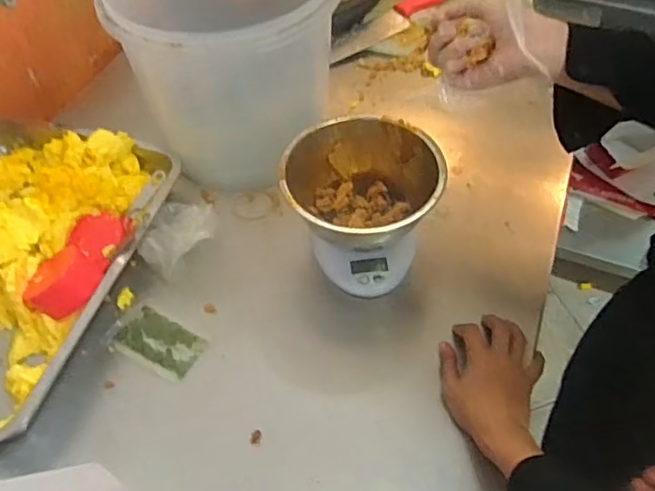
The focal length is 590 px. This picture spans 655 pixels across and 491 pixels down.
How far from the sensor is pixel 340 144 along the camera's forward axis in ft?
2.195

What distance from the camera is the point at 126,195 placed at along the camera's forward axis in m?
0.708

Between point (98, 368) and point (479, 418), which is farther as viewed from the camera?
point (98, 368)

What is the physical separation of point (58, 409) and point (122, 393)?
0.210 ft

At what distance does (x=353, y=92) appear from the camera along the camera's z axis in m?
0.845

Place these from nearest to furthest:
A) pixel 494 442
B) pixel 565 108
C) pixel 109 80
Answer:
pixel 494 442 < pixel 565 108 < pixel 109 80

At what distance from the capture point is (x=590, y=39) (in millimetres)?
584

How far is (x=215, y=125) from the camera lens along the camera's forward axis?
0.748 metres

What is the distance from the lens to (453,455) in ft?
1.768

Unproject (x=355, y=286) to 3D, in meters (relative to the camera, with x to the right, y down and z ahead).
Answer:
(0.030, 0.044, 0.640)

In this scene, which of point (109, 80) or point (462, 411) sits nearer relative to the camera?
point (462, 411)

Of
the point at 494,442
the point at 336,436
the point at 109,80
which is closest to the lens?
the point at 494,442

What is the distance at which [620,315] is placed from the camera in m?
0.702

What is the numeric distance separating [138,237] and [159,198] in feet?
0.184

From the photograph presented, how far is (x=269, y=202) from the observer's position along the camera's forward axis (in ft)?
2.384

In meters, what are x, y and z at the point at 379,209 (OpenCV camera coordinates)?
(0.057, -0.040, 0.655)

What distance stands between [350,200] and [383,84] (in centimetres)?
27.9

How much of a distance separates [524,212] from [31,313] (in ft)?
1.809

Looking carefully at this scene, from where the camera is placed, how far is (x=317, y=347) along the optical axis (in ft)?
2.037

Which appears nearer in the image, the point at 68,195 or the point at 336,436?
the point at 336,436

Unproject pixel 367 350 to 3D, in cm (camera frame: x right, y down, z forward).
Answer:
(4.2, 11.0, 62.1)

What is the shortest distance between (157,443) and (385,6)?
2.387 ft

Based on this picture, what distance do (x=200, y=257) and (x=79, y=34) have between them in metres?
0.426
